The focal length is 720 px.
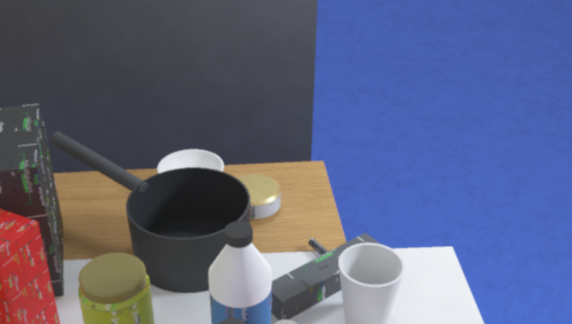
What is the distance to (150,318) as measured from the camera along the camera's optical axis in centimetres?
80.3

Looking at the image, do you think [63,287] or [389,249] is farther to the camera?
[63,287]

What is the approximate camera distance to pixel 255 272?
0.773m

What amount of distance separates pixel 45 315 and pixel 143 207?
0.715 ft

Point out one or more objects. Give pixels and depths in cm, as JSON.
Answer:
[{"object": "pot", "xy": [174, 215], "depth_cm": 108.9}, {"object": "cup", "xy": [370, 299], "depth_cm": 86.7}, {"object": "box", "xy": [310, 282], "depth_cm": 93.4}]

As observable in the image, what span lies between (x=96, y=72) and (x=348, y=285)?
0.710m

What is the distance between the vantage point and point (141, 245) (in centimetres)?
94.8

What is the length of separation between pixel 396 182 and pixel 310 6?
1167 mm

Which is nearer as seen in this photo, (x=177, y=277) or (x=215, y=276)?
(x=215, y=276)

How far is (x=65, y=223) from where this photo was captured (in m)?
1.098

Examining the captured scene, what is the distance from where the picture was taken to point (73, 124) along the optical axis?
1392 mm

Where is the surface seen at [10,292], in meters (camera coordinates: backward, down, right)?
(-0.814, 0.148, -0.312)

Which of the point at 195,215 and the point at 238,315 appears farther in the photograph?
the point at 195,215

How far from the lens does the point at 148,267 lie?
96.3cm

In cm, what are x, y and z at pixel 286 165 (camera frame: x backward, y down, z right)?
(-124.3, 0.7, 0.0)

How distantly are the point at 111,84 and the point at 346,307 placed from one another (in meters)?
0.689

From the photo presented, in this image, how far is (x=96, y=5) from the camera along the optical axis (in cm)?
127.1

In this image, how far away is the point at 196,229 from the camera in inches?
42.49
